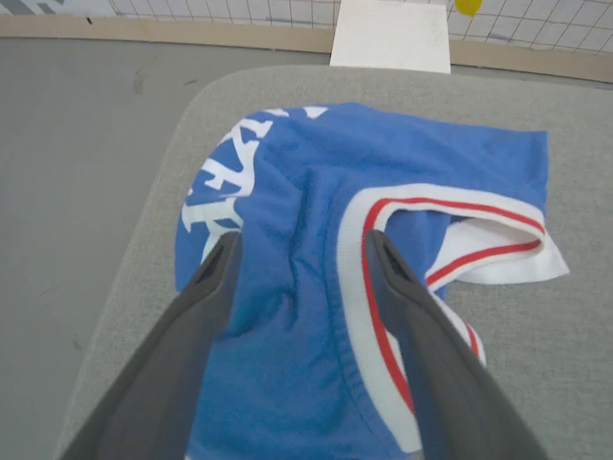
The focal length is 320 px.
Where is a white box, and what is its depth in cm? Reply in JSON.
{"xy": [391, 35], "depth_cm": 57.3}
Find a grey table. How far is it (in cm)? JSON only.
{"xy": [601, 357], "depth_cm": 15.1}
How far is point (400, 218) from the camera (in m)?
0.14
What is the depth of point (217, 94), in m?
0.28
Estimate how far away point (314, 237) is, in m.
0.13
